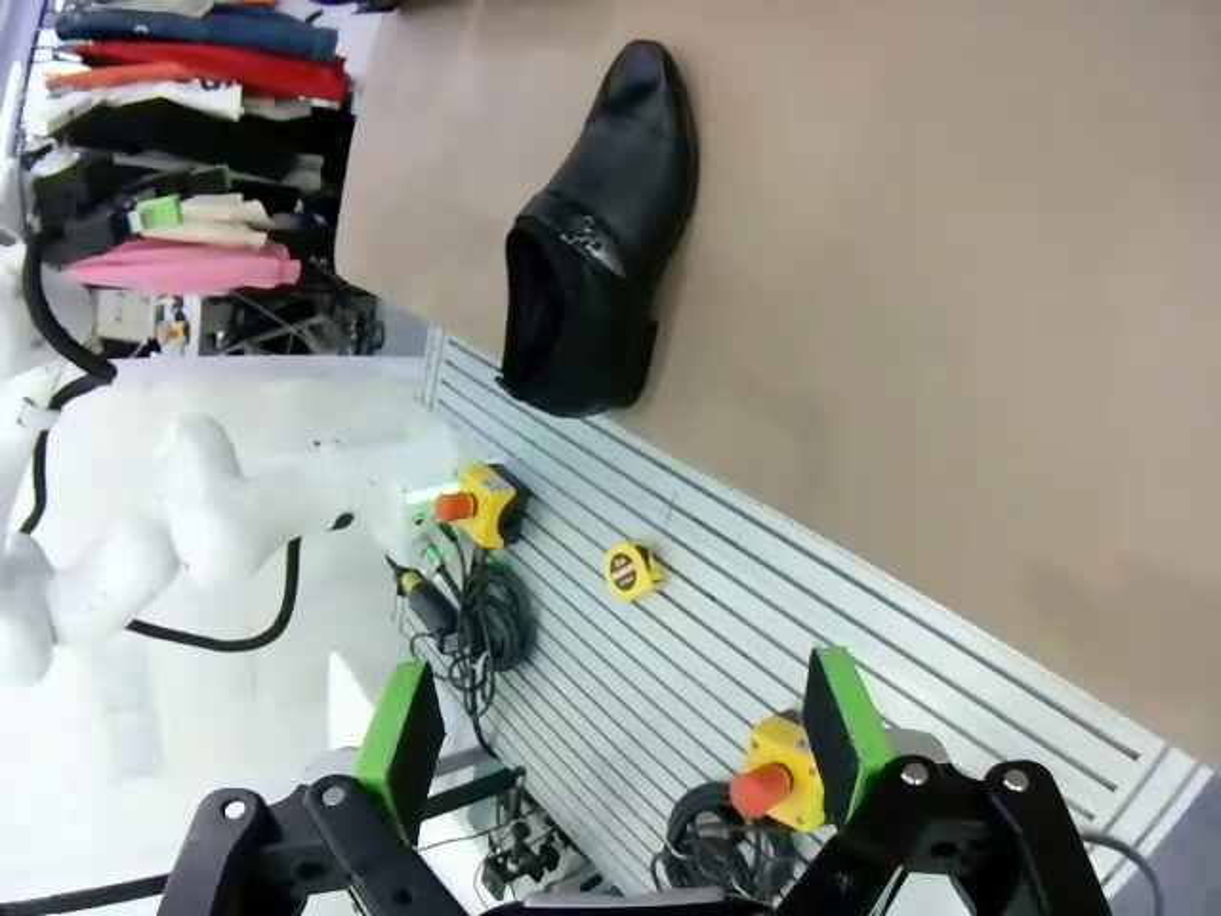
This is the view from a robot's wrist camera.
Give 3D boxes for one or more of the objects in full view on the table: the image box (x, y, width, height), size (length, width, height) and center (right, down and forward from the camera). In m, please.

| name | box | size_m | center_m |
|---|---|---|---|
| black leather shoe | [500, 40, 198, 376] | [0.263, 0.075, 0.091] | [-0.001, -0.161, 0.447] |

